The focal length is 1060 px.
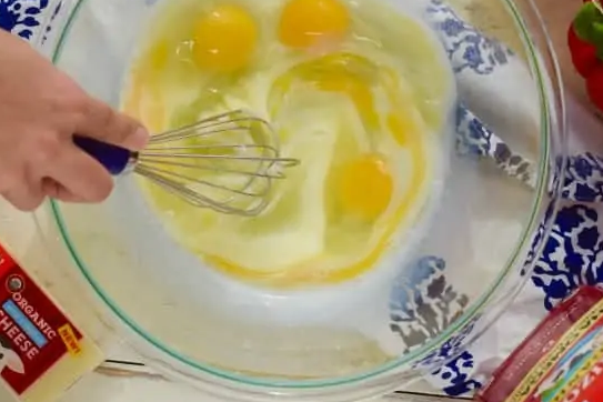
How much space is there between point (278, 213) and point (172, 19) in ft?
0.64

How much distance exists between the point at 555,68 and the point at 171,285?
37 cm

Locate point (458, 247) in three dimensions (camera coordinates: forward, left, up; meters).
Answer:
(0.90, -0.13, -0.04)

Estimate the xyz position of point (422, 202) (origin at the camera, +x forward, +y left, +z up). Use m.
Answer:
(0.92, -0.11, 0.00)

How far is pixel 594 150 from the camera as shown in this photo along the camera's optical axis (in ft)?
3.08

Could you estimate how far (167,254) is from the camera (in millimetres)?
902

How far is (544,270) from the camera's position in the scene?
92 centimetres

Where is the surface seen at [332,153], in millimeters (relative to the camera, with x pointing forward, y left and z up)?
(949, -28, 42)

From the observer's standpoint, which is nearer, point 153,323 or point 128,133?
point 128,133

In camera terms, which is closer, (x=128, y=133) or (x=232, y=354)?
(x=128, y=133)

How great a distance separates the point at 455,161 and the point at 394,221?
0.07 m

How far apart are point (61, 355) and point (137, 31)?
0.28 m

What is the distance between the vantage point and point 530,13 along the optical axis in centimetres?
89

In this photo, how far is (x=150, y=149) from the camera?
86 cm

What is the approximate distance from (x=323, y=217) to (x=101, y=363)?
0.23m

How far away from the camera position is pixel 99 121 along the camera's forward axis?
614mm

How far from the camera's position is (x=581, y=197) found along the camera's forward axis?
3.02ft

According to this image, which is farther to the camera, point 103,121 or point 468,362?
point 468,362

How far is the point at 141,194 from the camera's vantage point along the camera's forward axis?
90cm

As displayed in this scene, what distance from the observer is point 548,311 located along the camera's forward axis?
35.9 inches

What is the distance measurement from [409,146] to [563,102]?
0.14 m
